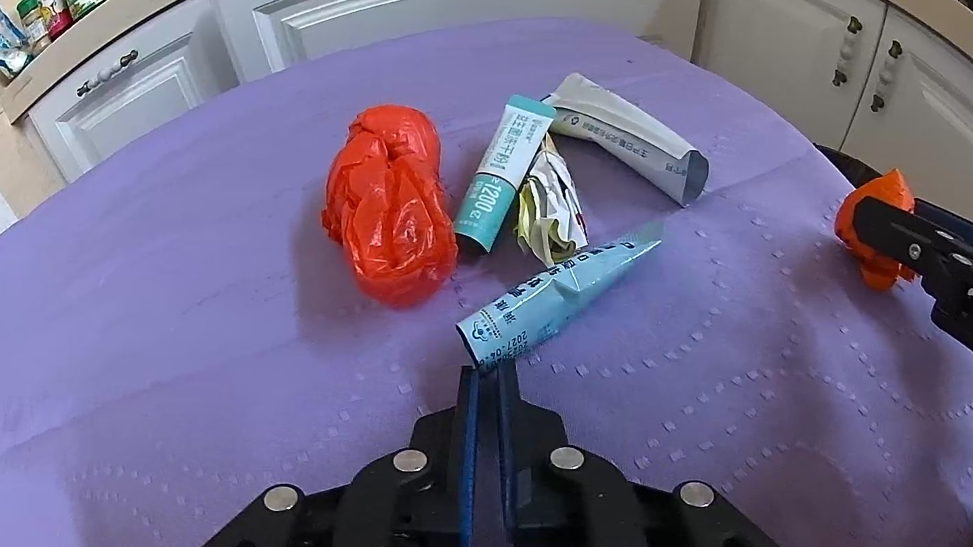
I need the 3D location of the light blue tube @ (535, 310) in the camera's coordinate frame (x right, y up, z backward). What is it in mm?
(14, -10, -120)

